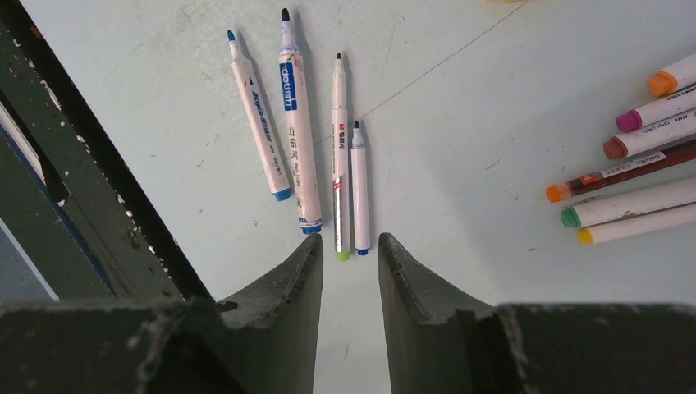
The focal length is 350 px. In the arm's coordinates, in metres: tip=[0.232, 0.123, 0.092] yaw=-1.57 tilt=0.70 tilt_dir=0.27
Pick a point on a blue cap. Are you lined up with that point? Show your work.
Blue cap: pixel (283, 194)
Going straight down, the gripper lands at: (379, 197)
Gap right in the picture ≈ -0.063 m
Gap up in the picture ≈ 0.001 m
Picture right, in the arm's axes = (cos(yaw), sin(yaw)) = (cos(-1.57), sin(-1.57)) = (0.001, -1.000)
Picture up, in the arm's axes = (-sin(yaw), cos(yaw)) = (1.000, 0.001)
Move = gap right × picture right + gap up × picture up = -0.063 × (0.001, -1.000) + 0.001 × (1.000, 0.001) = (0.001, 0.063) m
New position = tip + move = (0.232, 0.123) + (0.001, 0.063) = (0.233, 0.186) m
Length of the move = √(0.001² + 0.063²) = 0.063 m
Lined up (within 0.02 m)? 0.063 ≥ 0.02, so no
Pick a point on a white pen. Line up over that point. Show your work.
White pen: pixel (247, 82)
Going straight down, the gripper lands at: (379, 197)
Gap right in the picture ≈ -0.082 m
Gap up in the picture ≈ 0.073 m
Picture right, in the arm's axes = (cos(yaw), sin(yaw)) = (cos(-1.57), sin(-1.57)) = (0.001, -1.000)
Picture up, in the arm's axes = (-sin(yaw), cos(yaw)) = (1.000, 0.001)
Move = gap right × picture right + gap up × picture up = -0.082 × (0.001, -1.000) + 0.073 × (1.000, 0.001) = (0.073, 0.082) m
New position = tip + move = (0.232, 0.123) + (0.073, 0.082) = (0.305, 0.205) m
Length of the move = √(0.073² + 0.082²) = 0.110 m
Lined up already (within 0.02 m)? 0.110 ≥ 0.02, so no
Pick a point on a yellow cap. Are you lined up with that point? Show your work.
Yellow cap: pixel (583, 234)
Going straight down, the gripper lands at: (379, 197)
Gap right in the picture ≈ 0.121 m
Gap up in the picture ≈ -0.017 m
Picture right, in the arm's axes = (cos(yaw), sin(yaw)) = (cos(-1.57), sin(-1.57)) = (0.001, -1.000)
Picture up, in the arm's axes = (-sin(yaw), cos(yaw)) = (1.000, 0.001)
Move = gap right × picture right + gap up × picture up = 0.121 × (0.001, -1.000) + (-0.017) × (1.000, 0.001) = (-0.017, -0.121) m
New position = tip + move = (0.232, 0.123) + (-0.017, -0.121) = (0.215, 0.002) m
Length of the move = √((-0.017)² + (-0.121)²) = 0.122 m
Lined up (within 0.02 m)? 0.122 ≥ 0.02, so no
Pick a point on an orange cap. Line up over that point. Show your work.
Orange cap: pixel (663, 84)
Going straight down, the gripper lands at: (379, 197)
Gap right in the picture ≈ 0.146 m
Gap up in the picture ≈ 0.065 m
Picture right, in the arm's axes = (cos(yaw), sin(yaw)) = (cos(-1.57), sin(-1.57)) = (0.001, -1.000)
Picture up, in the arm's axes = (-sin(yaw), cos(yaw)) = (1.000, 0.001)
Move = gap right × picture right + gap up × picture up = 0.146 × (0.001, -1.000) + 0.065 × (1.000, 0.001) = (0.065, -0.146) m
New position = tip + move = (0.232, 0.123) + (0.065, -0.146) = (0.297, -0.023) m
Length of the move = √(0.065² + (-0.146)²) = 0.160 m
Lined up already (within 0.02 m)? 0.160 ≥ 0.02, so no
